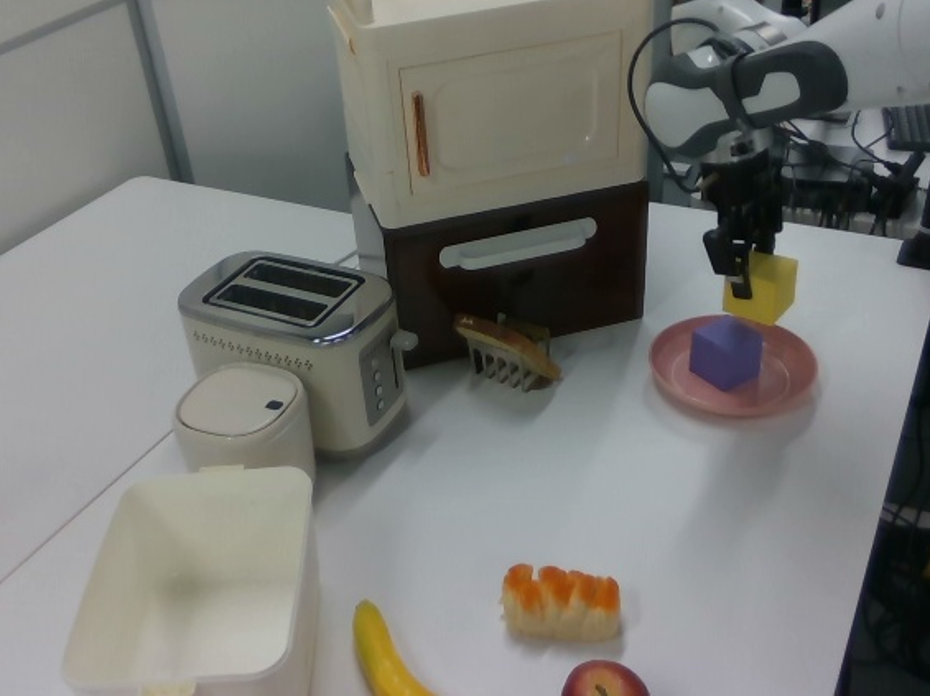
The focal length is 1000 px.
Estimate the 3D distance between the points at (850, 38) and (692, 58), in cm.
19.9
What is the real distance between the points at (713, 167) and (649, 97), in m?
0.176
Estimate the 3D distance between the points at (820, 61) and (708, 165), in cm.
33.8
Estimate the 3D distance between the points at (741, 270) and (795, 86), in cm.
36.9
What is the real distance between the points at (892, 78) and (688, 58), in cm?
23.2
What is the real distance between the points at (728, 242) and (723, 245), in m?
0.007
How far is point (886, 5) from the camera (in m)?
0.757
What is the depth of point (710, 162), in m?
1.124
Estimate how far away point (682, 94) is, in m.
0.945
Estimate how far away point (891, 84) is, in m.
0.773
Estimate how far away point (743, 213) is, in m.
1.142
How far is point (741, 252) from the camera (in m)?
1.152
